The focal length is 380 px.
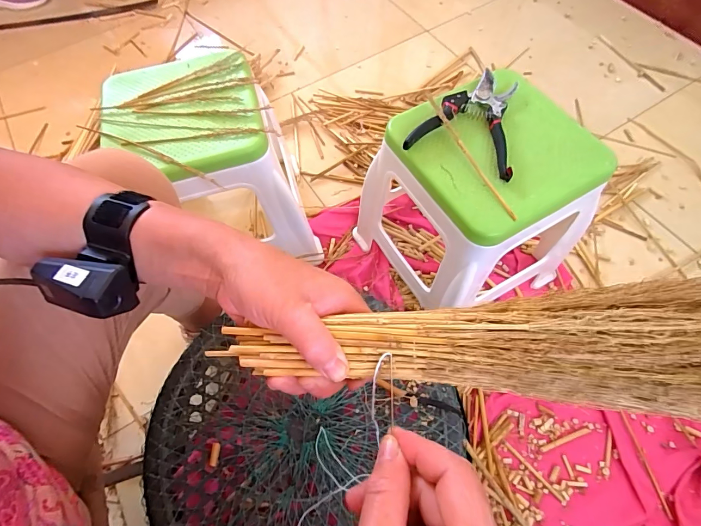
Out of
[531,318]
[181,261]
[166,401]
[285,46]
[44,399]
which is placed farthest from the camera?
[285,46]

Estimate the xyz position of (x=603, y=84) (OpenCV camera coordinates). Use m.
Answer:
(0.678, -0.479, 1.007)

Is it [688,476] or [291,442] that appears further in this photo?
[688,476]

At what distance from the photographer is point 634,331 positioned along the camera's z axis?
7.16 inches

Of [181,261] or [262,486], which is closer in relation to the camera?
[181,261]

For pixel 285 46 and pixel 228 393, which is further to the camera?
pixel 285 46

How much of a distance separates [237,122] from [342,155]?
41.2 cm

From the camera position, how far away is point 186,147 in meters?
0.545

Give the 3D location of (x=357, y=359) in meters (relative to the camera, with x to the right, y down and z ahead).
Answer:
(0.004, 0.057, 0.223)

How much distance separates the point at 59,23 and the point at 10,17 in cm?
22.4

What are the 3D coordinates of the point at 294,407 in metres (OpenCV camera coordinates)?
(-0.069, 0.180, 0.467)

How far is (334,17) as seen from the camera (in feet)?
3.913

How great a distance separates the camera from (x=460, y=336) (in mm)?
206

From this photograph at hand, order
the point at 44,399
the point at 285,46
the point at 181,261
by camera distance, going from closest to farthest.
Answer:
the point at 181,261 < the point at 44,399 < the point at 285,46

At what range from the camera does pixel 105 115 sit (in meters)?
0.580

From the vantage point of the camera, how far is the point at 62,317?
1.183ft

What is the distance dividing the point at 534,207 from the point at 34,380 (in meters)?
0.566

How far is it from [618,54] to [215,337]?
1.272 metres

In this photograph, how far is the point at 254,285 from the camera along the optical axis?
22.9 centimetres

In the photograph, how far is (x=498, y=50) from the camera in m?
1.081

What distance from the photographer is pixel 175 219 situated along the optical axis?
267 mm

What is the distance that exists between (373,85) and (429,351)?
0.984m

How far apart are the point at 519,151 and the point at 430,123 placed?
0.124 meters
